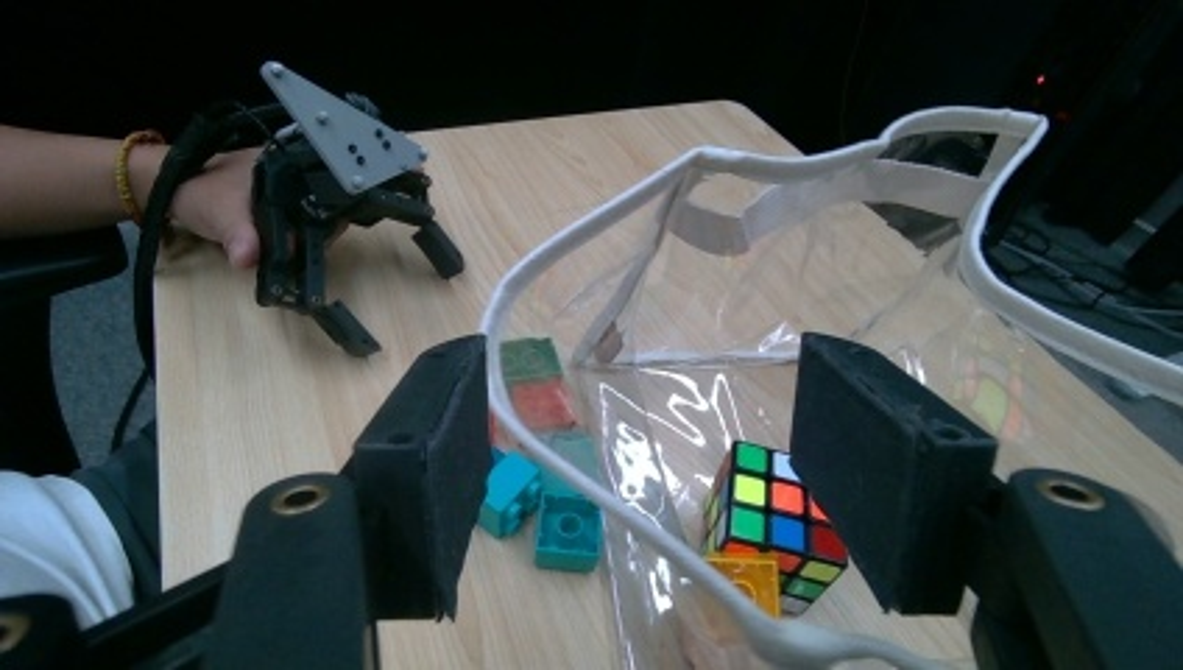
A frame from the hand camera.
Which arrow key, right or left, moves a cursor on this image from the cube seen at (763, 517) toward the teal building block seen at (567, 523)?
left

From the camera's view, is the claim 'the teal building block seen at (567, 523) is not right of the cube seen at (763, 517)' mistaken?
no

